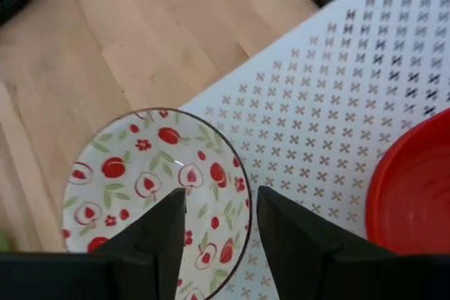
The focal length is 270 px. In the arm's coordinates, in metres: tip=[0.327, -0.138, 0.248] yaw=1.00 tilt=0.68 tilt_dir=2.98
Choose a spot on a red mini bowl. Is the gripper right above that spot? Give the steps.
Red mini bowl: at (417, 192)
Spot straight below the gripper: (259, 215)
Error right in the picture ≈ 0.102 m
Error up in the picture ≈ 0.007 m
Picture right, in the arm's axes = (cos(yaw), sin(yaw)) = (cos(1.00), sin(1.00)) = (0.540, 0.841)
Picture up, in the arm's axes = (-sin(yaw), cos(yaw)) = (-0.841, 0.540)
Move = error right × picture right + error up × picture up = 0.102 × (0.540, 0.841) + 0.007 × (-0.841, 0.540) = (0.049, 0.090) m
Goal = tip + move = (0.327, -0.138) + (0.049, 0.090) = (0.376, -0.048) m
Length of the move = √(0.049² + 0.090²) = 0.102 m
Lined up (within 0.02 m)? 0.102 ≥ 0.02, so no
